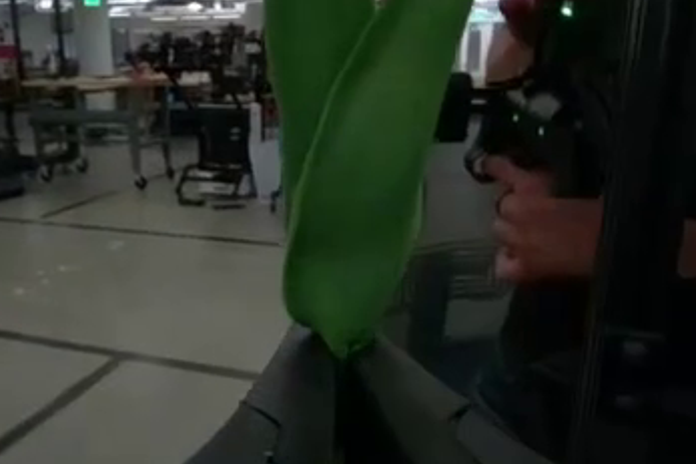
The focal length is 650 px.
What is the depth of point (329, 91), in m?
0.09
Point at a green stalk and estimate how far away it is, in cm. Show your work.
Pixel: (356, 201)
Edge pixels: (333, 90), (434, 124)
Size in the image = √((434 − 333)² + (124 − 90)²) = 107 px
Real size ≈ 1.5 cm
Distance from the camera = focal length × real size ÷ size in the image = 650 × 1.5 ÷ 107 = 9.1 cm
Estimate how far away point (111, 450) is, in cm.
208.4
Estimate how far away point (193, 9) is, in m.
5.55
